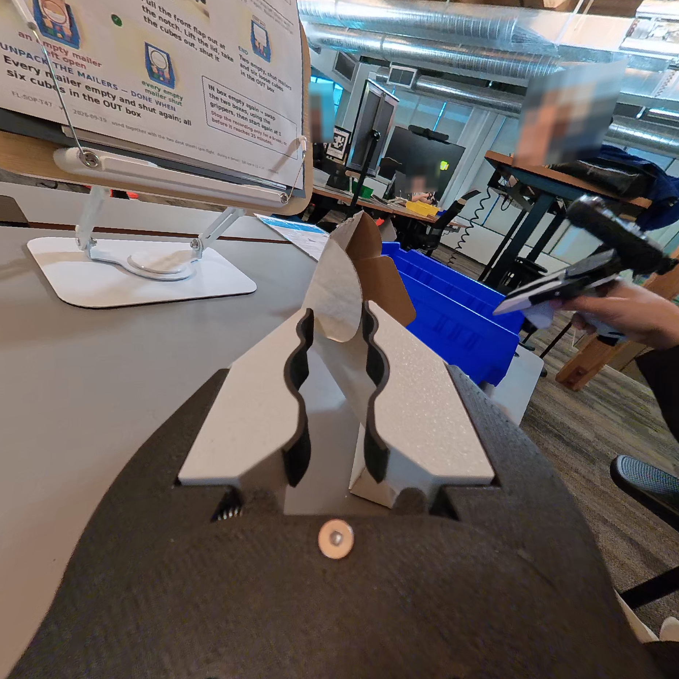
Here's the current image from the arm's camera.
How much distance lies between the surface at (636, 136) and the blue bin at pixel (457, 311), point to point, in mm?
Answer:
I get 6607 millimeters.
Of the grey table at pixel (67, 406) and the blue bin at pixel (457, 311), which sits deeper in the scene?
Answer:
The more distant is the blue bin.
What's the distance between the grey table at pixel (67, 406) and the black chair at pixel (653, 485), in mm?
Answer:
Around 567 millimeters.
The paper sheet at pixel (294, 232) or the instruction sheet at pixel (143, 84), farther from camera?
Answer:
That would be the paper sheet.
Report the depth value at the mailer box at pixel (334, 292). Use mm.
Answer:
About 140 millimeters.
